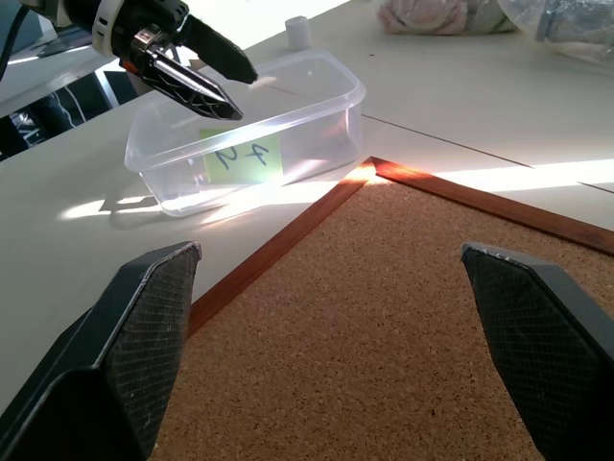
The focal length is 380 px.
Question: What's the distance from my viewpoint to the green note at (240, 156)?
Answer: around 30.1 centimetres

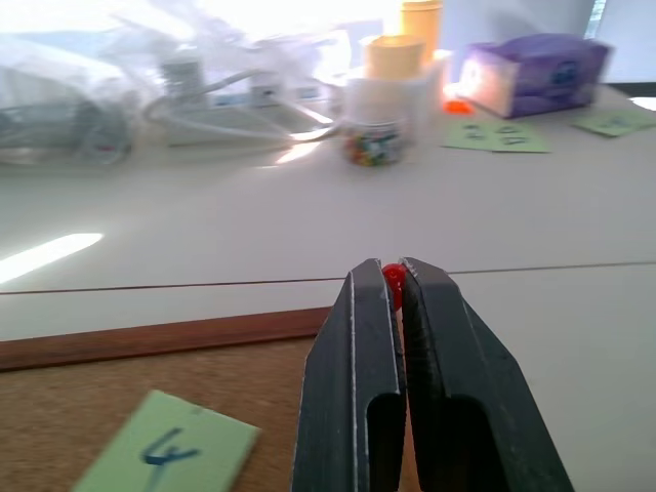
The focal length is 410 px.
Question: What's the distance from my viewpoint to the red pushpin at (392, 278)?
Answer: around 8.7 centimetres

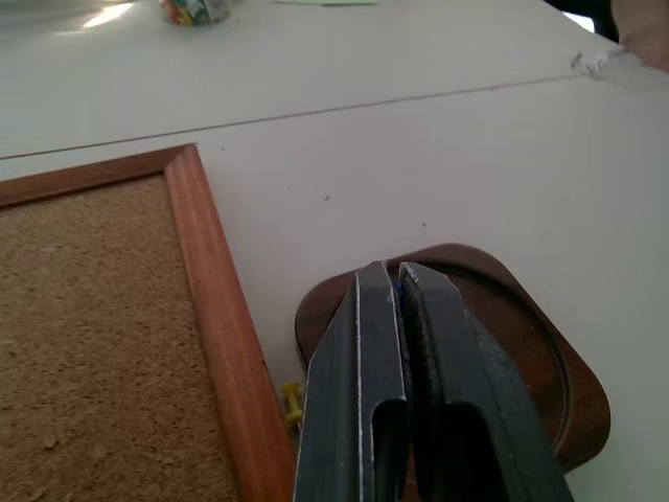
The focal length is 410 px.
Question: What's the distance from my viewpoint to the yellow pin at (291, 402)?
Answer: around 13.2 centimetres

